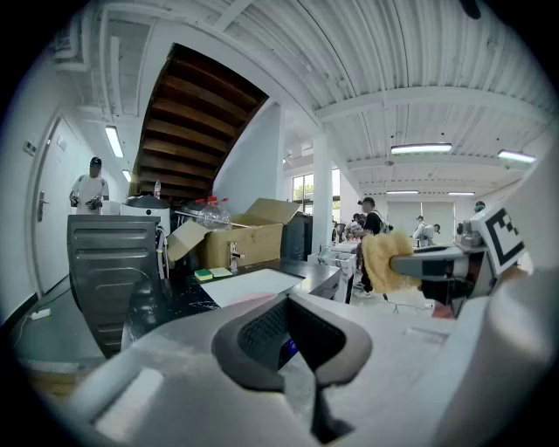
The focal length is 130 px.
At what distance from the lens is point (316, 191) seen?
184.7 cm

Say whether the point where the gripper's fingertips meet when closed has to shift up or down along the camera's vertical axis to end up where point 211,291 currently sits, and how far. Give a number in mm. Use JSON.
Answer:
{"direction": "down", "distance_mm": 202}

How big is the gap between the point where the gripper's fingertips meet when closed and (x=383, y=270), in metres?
0.139

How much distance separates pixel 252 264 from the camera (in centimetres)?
85.6

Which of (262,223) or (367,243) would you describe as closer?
(367,243)

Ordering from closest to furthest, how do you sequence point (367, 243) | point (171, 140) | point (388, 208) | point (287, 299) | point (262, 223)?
point (287, 299), point (367, 243), point (262, 223), point (171, 140), point (388, 208)

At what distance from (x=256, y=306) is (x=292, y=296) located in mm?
31

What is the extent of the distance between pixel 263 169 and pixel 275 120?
0.654 metres

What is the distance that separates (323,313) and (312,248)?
1.905 m

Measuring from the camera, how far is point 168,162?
1.478 meters

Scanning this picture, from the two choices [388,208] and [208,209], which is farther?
[388,208]

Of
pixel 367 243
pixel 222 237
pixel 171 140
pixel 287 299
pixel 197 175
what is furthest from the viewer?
pixel 197 175

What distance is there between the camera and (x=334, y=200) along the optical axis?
4.749 m

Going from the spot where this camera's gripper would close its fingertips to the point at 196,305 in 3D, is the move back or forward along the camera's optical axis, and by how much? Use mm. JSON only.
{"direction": "forward", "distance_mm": 228}

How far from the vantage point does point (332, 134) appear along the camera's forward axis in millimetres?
1943

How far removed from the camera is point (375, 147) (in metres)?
2.124

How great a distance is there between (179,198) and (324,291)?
2.685 metres

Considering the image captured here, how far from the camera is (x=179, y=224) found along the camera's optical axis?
1.534 metres

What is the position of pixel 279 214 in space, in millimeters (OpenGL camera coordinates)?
(-20, 102, -1131)

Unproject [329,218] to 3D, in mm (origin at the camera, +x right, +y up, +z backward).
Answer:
(670, 106, -1802)

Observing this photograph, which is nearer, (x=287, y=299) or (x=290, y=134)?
(x=287, y=299)

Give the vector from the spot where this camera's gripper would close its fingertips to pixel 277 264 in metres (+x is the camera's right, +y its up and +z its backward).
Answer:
(-0.042, -0.208, -0.774)

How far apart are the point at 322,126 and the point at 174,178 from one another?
2.473m

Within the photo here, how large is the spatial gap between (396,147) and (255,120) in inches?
90.75

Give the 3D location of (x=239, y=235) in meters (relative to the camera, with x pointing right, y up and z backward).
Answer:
(-0.254, -0.055, -0.765)

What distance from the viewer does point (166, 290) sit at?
387 mm
